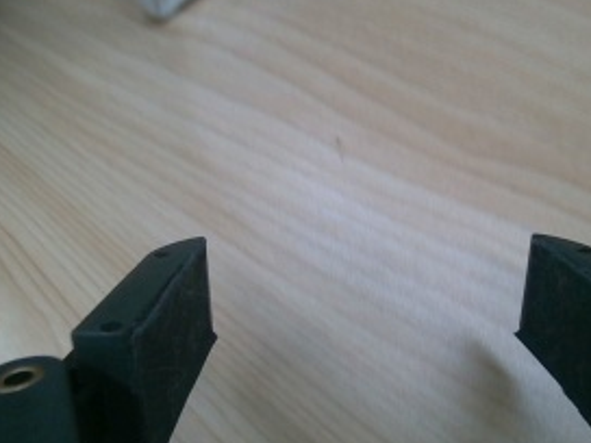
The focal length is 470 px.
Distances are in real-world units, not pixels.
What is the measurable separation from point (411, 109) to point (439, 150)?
20mm

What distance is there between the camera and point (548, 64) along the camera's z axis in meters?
0.169

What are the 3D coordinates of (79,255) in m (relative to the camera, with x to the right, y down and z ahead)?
(-0.063, 0.010, 0.144)

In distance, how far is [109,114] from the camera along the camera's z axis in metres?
0.174

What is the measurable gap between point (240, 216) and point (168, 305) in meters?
0.073

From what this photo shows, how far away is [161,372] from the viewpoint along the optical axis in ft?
0.237

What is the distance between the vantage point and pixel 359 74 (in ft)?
0.570

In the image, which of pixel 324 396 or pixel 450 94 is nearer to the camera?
pixel 324 396

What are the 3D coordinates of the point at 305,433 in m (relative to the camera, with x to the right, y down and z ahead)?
(0.002, 0.051, 0.112)

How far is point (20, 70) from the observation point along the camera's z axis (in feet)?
0.624

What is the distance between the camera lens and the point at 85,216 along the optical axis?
0.495 ft

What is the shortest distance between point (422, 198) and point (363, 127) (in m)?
0.034

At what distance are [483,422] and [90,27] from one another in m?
0.203

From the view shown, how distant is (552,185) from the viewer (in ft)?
0.466

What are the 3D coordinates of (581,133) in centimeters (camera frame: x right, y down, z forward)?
(9.5, -2.9, 15.1)

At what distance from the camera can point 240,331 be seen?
0.127m

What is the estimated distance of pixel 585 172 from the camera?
0.470 ft

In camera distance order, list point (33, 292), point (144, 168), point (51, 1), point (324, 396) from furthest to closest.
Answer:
1. point (51, 1)
2. point (144, 168)
3. point (33, 292)
4. point (324, 396)

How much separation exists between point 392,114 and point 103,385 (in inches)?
5.08

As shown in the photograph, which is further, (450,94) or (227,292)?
(450,94)

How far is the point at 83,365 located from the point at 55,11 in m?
0.193

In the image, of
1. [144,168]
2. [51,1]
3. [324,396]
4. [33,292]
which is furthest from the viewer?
[51,1]

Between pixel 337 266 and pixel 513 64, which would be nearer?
pixel 337 266
